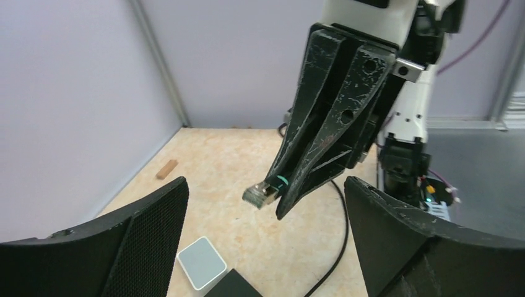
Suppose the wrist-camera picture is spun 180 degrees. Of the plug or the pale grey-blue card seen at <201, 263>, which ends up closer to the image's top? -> The pale grey-blue card.
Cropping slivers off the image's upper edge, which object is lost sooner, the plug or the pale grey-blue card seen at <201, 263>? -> The plug.
